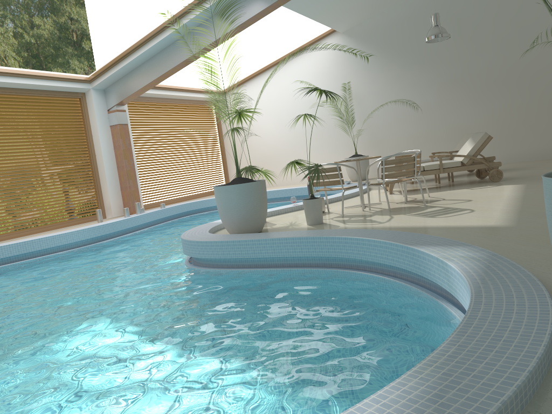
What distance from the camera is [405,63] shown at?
1279 centimetres

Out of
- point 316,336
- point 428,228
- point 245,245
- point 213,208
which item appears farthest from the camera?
point 213,208

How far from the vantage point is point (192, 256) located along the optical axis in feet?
18.4

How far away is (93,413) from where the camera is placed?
7.90 ft

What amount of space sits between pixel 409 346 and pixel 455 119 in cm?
1091

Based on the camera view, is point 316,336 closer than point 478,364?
No

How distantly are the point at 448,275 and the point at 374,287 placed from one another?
2.94ft

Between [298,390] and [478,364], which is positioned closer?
[478,364]

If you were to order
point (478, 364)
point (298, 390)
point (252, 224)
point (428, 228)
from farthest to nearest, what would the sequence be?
point (252, 224), point (428, 228), point (298, 390), point (478, 364)

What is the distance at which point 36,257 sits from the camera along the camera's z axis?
327 inches

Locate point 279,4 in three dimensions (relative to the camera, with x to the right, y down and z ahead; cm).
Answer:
(7, -387, 911)

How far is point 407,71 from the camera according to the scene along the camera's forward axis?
12797 millimetres

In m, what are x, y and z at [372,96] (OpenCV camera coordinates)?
(2.70, -3.09, 13.35)

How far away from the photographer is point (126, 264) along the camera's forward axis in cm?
647

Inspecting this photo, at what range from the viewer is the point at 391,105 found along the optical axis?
13144 millimetres

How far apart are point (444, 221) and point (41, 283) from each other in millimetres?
4840

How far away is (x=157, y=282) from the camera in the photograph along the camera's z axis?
16.8 feet

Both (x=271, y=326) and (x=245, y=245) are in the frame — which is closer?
(x=271, y=326)

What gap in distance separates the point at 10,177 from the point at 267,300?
8.06 m

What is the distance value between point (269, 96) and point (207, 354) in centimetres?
1269

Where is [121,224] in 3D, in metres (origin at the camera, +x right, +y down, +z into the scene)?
(-3.14, 0.36, 9.69)

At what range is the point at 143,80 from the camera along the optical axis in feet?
35.4

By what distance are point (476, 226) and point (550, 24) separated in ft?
29.8
